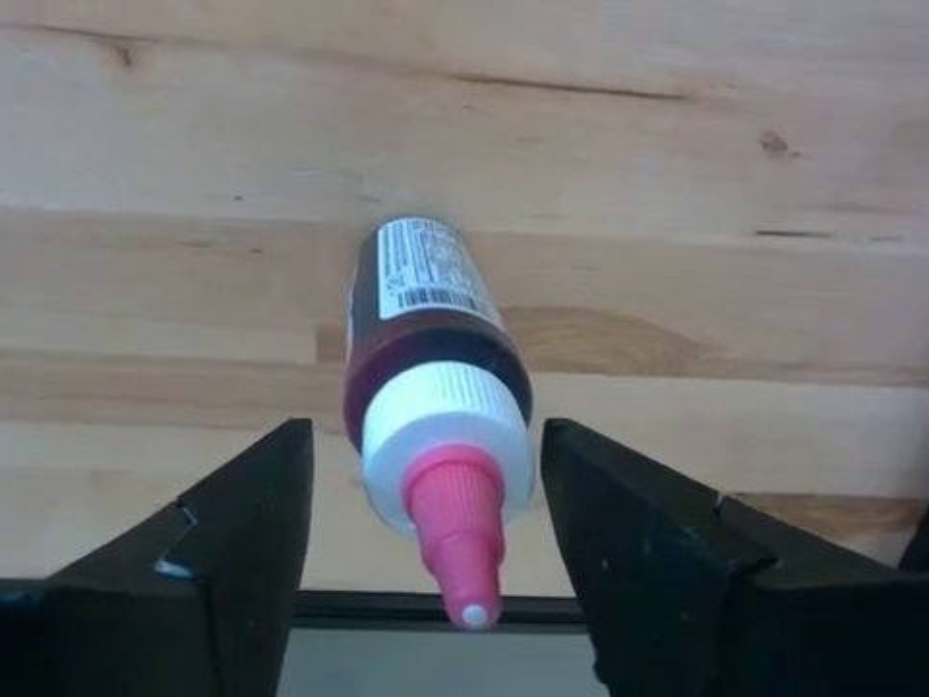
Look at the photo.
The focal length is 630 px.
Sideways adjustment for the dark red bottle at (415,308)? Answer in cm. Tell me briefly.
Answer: About 0.5 centimetres left, I think.
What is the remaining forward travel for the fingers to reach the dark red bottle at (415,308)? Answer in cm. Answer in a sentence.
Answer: The dark red bottle at (415,308) is 1.9 centimetres ahead.
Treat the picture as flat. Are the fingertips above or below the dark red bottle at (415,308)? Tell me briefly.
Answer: The fingertips appear below the dark red bottle at (415,308) in the picture.
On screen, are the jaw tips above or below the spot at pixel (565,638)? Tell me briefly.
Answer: In the shot, the jaw tips are above the spot at pixel (565,638).
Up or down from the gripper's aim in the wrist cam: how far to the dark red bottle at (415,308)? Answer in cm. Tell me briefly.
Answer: 2.0 centimetres up in the wrist view.
